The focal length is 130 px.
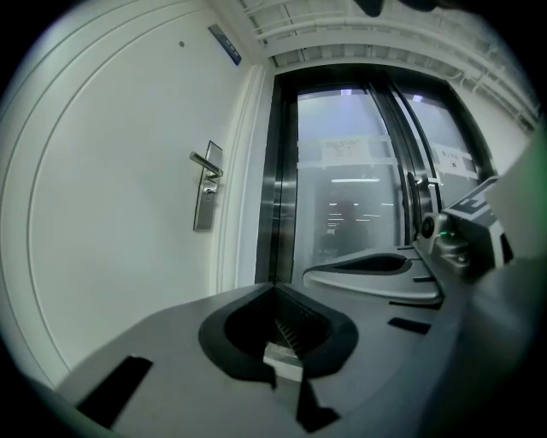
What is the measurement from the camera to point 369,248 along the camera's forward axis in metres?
0.591

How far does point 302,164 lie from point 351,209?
40.1 centimetres

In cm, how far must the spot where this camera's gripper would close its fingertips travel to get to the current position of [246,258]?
50.4

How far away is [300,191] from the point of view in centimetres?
76.4

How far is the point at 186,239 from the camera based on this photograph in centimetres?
33.8

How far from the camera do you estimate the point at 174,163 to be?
0.288m

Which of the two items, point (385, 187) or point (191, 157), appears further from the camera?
point (385, 187)

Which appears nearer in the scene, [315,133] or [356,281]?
[356,281]

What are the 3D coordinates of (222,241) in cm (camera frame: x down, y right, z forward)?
(8.3, -18.4, 44.2)

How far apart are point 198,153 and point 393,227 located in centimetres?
94.6

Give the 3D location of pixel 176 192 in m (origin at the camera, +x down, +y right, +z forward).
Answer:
(-0.074, -0.269, 0.304)

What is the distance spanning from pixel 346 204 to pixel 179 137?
0.787 meters

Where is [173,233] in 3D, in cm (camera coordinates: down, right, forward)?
(4.2, -27.3, 30.0)

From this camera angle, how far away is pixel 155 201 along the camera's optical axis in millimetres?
251

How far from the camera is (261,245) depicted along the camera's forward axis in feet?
2.225

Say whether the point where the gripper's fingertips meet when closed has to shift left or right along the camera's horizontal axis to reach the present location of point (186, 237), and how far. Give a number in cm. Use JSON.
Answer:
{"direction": "left", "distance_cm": 26.6}

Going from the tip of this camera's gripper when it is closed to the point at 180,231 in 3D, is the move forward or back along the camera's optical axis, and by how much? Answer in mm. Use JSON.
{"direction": "forward", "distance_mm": 210}

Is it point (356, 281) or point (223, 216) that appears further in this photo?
point (223, 216)

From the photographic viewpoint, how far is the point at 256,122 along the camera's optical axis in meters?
0.618

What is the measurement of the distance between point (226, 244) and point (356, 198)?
695mm

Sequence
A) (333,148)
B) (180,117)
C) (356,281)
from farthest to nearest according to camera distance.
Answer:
(333,148), (180,117), (356,281)

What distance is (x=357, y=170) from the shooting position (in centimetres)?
65.1

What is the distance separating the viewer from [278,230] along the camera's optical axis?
30.43 inches

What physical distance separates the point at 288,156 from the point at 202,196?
0.646 m

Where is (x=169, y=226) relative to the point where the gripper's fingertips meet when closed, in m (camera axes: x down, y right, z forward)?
(-0.033, -0.285, 0.179)

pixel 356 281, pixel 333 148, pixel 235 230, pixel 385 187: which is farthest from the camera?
pixel 333 148

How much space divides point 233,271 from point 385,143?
3.617 ft
